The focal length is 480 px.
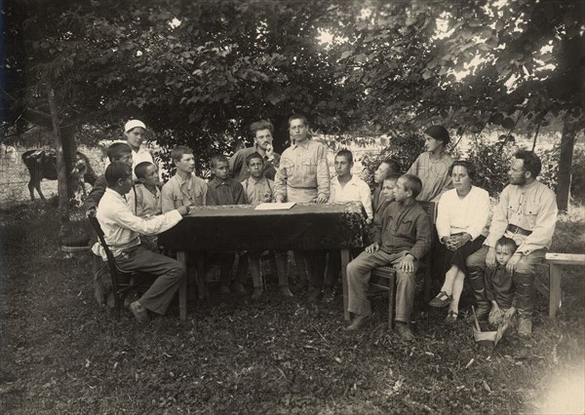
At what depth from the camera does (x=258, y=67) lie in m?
6.59

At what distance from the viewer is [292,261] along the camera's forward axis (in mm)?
6367

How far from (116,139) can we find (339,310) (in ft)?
33.0

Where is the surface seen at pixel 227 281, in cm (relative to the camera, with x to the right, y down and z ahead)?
(-70, 80, 523)

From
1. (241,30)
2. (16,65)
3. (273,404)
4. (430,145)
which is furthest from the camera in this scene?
(16,65)

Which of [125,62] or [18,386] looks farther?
[125,62]

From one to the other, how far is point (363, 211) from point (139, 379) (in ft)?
7.67

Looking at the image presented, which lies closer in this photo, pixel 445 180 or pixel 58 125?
pixel 445 180

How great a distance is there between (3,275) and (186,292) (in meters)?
3.04

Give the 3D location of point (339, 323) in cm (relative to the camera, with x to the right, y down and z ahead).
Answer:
(42, 104, 430)

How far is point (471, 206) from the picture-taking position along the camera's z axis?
4367 millimetres

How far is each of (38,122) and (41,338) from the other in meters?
6.96

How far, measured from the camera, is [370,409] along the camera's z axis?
3.04m

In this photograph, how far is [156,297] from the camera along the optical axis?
4.36 meters

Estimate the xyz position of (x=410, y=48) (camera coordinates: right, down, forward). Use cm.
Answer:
(114, -153, 464)

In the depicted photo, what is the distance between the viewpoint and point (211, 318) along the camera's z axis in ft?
14.8

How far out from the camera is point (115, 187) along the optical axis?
169 inches

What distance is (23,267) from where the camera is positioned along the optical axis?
21.1 ft

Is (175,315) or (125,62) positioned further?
(125,62)

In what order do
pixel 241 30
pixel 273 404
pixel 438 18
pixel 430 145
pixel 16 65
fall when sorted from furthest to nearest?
pixel 16 65
pixel 241 30
pixel 430 145
pixel 438 18
pixel 273 404

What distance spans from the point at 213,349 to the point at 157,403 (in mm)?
781

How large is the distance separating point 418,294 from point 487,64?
7.56 feet

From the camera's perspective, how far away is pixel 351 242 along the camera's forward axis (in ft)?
14.1
